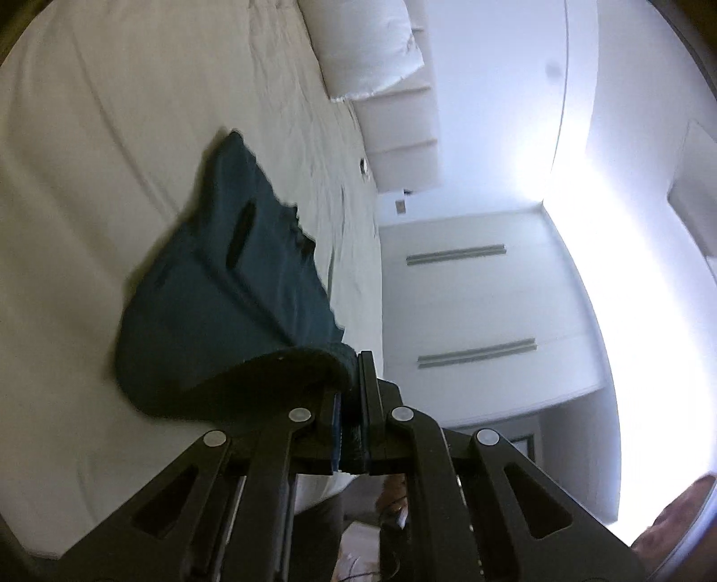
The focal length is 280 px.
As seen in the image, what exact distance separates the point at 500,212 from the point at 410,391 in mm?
2069

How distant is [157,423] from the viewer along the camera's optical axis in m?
0.15

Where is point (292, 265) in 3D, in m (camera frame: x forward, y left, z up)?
(0.439, 0.092, 0.040)

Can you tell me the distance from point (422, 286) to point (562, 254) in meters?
1.57

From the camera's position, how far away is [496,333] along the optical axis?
206.0 cm

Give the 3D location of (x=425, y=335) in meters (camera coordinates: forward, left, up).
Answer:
(2.169, -0.603, -0.359)

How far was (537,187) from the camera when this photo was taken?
2.23m

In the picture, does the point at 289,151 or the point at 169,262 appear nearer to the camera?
the point at 169,262

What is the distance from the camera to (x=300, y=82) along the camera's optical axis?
1.919 ft

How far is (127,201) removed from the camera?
0.485 ft

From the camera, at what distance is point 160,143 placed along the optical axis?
0.574ft

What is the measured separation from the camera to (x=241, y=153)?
29.5 cm

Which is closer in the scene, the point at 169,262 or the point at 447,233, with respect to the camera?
the point at 169,262

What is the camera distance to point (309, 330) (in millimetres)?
472

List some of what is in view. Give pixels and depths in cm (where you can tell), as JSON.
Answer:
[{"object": "bed", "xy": [67, 178]}, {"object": "garment", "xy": [233, 291], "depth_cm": 27.1}]

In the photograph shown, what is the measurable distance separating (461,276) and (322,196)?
1967 millimetres

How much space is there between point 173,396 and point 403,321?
217.3 cm

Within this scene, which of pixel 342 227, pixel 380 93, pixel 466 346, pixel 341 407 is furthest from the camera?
pixel 466 346
